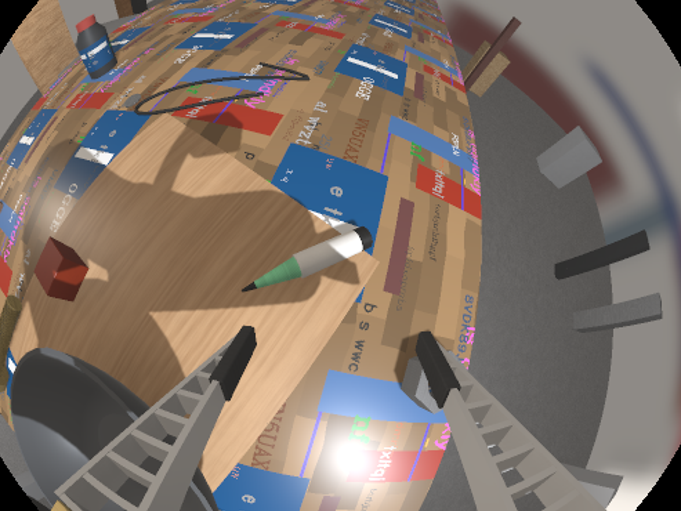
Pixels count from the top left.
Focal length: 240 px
Camera-to-marker near column 317, row 257 range (cm)? Leave out the unit.
=> 14.3
Which lies at the greater depth: the cube near column 68, row 271 or the coin near column 131, row 100?
=> coin
How far does the spot at column 392, row 227 lie from the point of view of this shot (cm)? Leave out the unit.
=> 18.0
Tell me how far into the scene the spot at column 401, row 439 sits, measured from the camera. Measure in cm. Leave out the unit.
=> 13.6
From the camera's viewpoint, is the spot at column 579, row 355 closer in than the spot at column 239, row 58? True or false?
=> False.
Give me the range from the camera to the spot at column 174, row 380. Measure in cm. Leave out the unit.
=> 11.5
How far is the spot at column 290, row 47 from me, looking through this camera (cm)? Leave out the unit.
=> 22.7
What distance is the spot at column 435, row 73 from the camera at (cm)? Leave out the unit.
=> 28.2
